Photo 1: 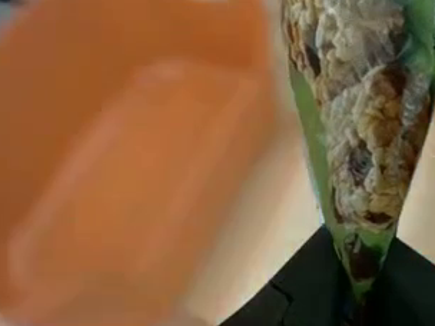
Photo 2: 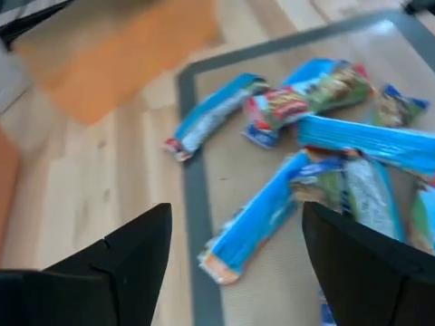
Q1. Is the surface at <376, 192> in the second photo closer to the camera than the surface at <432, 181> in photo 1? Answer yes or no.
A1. yes

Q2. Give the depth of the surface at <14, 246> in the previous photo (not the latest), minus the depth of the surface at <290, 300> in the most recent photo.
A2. 0.177 metres

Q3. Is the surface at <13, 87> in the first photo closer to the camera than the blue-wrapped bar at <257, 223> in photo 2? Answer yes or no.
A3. no

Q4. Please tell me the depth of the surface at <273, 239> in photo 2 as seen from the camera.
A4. ~0.248 metres

